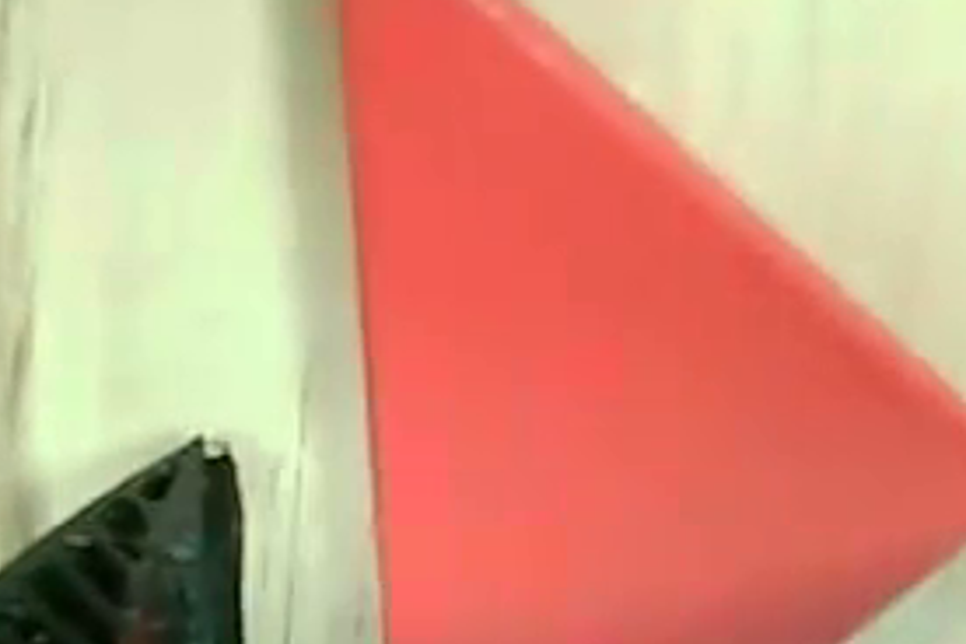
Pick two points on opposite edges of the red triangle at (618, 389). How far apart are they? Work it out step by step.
Actual size ≈ 4.4 cm
Opposite edges: (368, 407), (930, 368)
Size in the image = √((930 − 368)² + (407 − 368)²) = 563 px
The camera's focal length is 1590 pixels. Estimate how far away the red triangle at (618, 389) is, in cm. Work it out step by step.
Depth = focal length × actual size / size in the image = 1590 × 4.4 / 563 = 12.4 cm
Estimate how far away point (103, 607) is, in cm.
10.5
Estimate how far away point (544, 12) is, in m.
0.114
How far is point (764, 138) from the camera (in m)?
0.120
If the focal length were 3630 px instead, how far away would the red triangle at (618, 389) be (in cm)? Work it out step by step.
Depth = focal length × actual size / size in the image = 3630 × 4.4 / 563 = 28.4 cm
